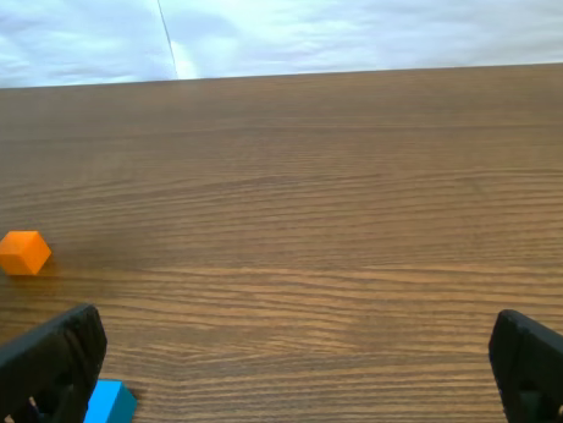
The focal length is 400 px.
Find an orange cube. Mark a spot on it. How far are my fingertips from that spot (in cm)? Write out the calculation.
Where the fingertips would meet: at (297, 330), depth ~ 9.9 cm
Orange cube: at (22, 252), depth ~ 32.2 cm
Ahead = object depth - fingertip depth = 32.2 - 9.9 = 22.3 cm
Right of the fingertips ~ -22.2 cm
Down from the fingertips ~ 0.6 cm
Distance = sqrt(ahead**2 + right**2 + down**2) = sqrt(22.3**2 + (-22.2)**2 + 0.6**2) = 31.5 cm
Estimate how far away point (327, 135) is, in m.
0.47
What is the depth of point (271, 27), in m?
0.57
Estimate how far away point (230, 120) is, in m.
0.52
